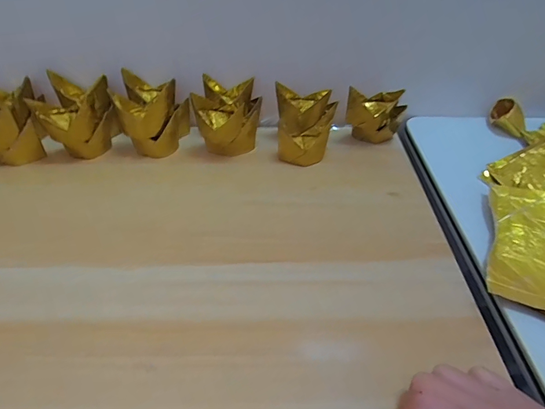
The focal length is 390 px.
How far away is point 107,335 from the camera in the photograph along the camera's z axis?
270 mm

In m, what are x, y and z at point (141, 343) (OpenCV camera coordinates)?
(-0.090, 0.096, 0.267)

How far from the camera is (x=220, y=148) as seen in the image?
41.6 cm

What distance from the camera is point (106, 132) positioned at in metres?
0.42

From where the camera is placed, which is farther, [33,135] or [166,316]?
[33,135]

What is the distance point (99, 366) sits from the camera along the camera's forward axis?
0.838ft

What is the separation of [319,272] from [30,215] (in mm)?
278

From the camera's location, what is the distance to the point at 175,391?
0.25m

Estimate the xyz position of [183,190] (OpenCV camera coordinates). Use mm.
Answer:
(-91, -14, 394)

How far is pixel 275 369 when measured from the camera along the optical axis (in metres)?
0.26

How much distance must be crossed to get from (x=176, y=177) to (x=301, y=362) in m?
0.23

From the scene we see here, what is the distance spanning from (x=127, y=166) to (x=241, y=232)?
0.518ft

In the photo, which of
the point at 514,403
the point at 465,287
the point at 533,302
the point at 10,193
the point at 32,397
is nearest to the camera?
the point at 514,403

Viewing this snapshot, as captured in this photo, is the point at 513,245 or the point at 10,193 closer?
the point at 513,245

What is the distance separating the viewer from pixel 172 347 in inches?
10.46

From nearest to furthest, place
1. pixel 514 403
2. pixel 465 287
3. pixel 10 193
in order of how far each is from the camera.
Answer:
pixel 514 403 < pixel 465 287 < pixel 10 193

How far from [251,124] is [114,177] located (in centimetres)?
15.4

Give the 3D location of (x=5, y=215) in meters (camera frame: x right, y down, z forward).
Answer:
(-0.252, 0.011, 0.366)

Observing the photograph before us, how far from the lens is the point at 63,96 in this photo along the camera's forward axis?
0.40m

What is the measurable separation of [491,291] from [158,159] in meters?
0.34

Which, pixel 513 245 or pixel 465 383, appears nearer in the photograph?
pixel 465 383

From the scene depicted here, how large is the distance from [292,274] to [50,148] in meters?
0.31

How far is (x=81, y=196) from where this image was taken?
0.39 metres
